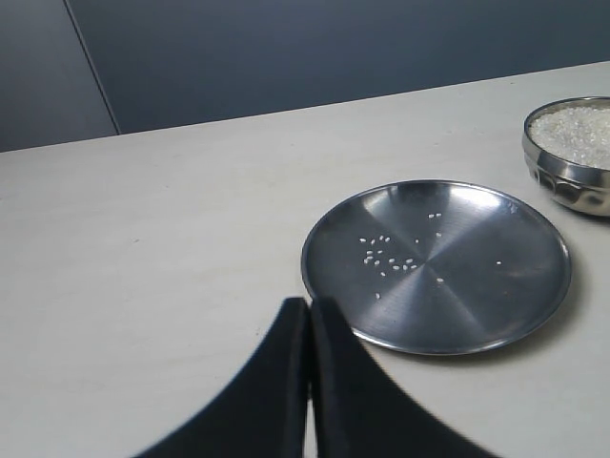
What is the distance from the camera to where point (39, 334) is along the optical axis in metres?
0.390

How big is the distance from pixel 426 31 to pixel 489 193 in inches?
24.58

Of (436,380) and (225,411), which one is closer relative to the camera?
(225,411)

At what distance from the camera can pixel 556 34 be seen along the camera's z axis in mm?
973

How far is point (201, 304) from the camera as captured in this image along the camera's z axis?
39.4 cm

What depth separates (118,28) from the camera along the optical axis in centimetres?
90.2

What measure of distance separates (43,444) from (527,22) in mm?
1045

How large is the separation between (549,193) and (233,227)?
1.001 ft

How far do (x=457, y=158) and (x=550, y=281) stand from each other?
21.9cm

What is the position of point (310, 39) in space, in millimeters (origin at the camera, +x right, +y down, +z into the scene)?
(14, -338, 947)

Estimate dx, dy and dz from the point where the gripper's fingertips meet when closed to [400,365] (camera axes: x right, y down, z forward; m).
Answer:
(0.065, 0.076, 0.202)

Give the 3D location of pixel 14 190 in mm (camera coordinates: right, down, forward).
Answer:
(-369, -22, 607)

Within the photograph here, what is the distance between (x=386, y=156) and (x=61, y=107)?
26.36 inches

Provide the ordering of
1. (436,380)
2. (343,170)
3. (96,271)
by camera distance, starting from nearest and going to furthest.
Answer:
(436,380), (96,271), (343,170)

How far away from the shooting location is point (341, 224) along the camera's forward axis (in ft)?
1.453

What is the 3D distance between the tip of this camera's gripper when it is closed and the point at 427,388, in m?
0.220

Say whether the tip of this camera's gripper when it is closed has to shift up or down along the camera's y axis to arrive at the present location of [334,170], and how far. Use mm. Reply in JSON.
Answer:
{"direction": "up", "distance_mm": 77}

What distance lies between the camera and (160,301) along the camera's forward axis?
0.405 metres

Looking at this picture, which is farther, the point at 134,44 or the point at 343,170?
the point at 134,44

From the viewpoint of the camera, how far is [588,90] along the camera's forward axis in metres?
0.662

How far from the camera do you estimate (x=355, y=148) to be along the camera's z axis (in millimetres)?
601

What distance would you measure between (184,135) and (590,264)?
1.769ft

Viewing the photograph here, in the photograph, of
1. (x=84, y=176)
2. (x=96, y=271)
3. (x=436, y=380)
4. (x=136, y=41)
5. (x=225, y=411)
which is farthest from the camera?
(x=136, y=41)

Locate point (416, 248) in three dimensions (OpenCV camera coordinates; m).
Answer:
(0.099, 0.036, 0.413)

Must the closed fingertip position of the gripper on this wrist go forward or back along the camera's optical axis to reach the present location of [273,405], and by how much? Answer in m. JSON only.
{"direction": "back", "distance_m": 0.049}

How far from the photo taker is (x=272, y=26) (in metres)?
0.926

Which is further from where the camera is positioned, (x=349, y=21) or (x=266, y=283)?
(x=349, y=21)
